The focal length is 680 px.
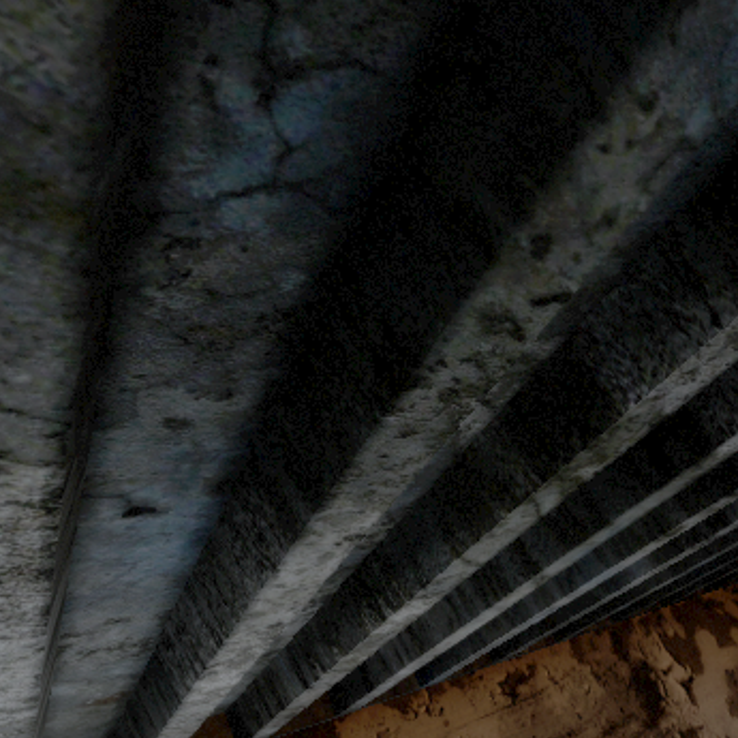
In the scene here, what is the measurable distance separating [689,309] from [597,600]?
2.73 meters

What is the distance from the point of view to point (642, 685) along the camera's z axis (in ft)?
15.1

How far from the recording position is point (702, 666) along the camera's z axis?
4854 millimetres

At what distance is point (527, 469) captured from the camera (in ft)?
4.71

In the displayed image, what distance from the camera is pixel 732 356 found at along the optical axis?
1126mm

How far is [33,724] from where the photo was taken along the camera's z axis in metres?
1.75

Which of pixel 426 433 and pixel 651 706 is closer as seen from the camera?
pixel 426 433

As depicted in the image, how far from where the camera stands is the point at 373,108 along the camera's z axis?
703mm

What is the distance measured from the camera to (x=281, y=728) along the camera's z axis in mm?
3621

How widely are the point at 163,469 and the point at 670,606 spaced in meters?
4.97

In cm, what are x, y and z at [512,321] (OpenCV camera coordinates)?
(18, -6, 81)

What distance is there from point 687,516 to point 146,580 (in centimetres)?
173

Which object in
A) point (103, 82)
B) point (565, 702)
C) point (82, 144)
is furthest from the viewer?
point (565, 702)

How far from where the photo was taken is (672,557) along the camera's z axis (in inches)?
117

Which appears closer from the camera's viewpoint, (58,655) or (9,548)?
(9,548)

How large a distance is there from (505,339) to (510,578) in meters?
1.71

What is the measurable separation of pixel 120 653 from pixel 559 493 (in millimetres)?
1381

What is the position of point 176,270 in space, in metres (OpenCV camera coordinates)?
(-0.22, -0.12, 0.83)

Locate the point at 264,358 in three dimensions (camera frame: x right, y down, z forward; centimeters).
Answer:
(-15, -2, 103)

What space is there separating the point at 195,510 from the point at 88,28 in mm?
1122

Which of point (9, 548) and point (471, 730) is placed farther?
point (471, 730)

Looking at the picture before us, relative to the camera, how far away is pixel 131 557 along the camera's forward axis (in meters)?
1.51

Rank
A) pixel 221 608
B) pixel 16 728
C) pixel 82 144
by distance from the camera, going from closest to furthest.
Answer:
pixel 82 144 → pixel 221 608 → pixel 16 728
